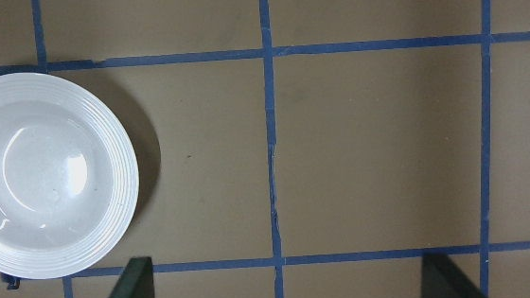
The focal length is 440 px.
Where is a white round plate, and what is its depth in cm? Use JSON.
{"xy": [43, 169], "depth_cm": 49.3}
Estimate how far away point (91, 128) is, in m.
0.462
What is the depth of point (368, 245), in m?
0.511
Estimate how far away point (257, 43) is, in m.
0.482
